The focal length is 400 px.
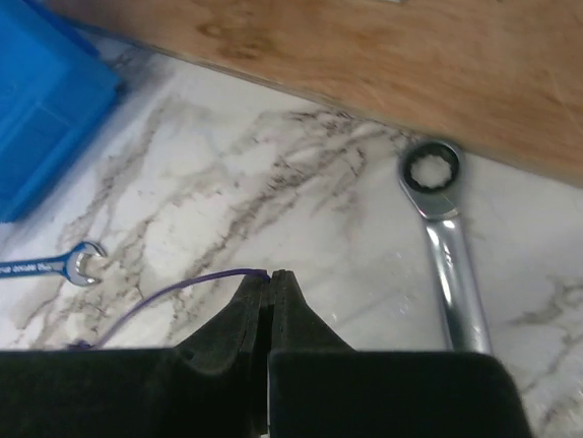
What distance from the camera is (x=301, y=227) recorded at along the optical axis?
0.22m

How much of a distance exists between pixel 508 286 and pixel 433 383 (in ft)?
0.57

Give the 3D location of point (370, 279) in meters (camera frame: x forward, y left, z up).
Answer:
(0.201, -0.040, -0.031)

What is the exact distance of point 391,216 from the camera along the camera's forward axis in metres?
0.20

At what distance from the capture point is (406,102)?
0.659 ft

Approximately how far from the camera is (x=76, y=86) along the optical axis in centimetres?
23.6

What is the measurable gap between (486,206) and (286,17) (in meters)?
0.15

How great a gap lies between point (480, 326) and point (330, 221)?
0.287ft

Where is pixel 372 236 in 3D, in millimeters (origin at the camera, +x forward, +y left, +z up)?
(205, -41, -9)

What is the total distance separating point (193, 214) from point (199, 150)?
0.04 meters

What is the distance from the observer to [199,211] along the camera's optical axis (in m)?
0.24

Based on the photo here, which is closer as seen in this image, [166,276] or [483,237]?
[483,237]

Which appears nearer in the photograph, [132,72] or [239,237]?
[239,237]

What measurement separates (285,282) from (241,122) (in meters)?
0.14

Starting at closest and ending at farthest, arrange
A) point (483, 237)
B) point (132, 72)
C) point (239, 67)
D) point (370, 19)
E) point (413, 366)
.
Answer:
point (413, 366)
point (483, 237)
point (370, 19)
point (239, 67)
point (132, 72)

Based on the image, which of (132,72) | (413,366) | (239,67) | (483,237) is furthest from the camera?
(132,72)

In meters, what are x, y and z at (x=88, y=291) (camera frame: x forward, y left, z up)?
(0.257, 0.133, -0.047)

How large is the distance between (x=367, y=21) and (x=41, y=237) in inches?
10.14

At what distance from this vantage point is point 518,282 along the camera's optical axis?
0.588 feet

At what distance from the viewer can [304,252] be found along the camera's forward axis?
0.21 metres

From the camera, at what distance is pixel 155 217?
251 millimetres

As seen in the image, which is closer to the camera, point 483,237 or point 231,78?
point 483,237

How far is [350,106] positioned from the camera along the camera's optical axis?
212 millimetres
